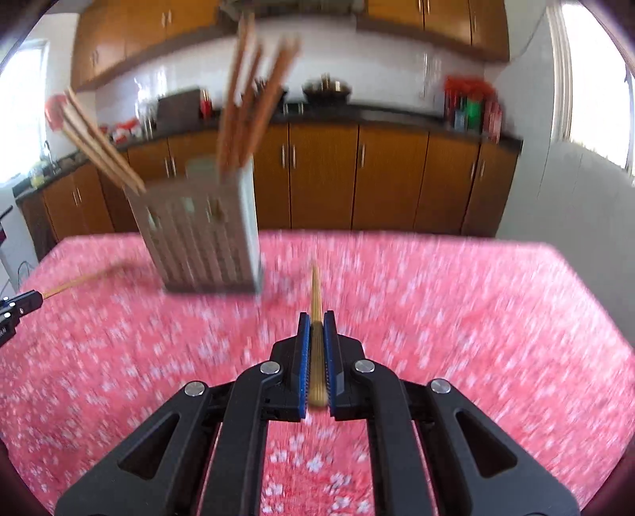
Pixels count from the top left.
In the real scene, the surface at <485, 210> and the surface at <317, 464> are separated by 1.847 m, point to point.
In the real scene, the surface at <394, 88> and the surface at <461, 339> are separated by 1.918 m, point to point.
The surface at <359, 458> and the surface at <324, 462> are 0.027 m apart.
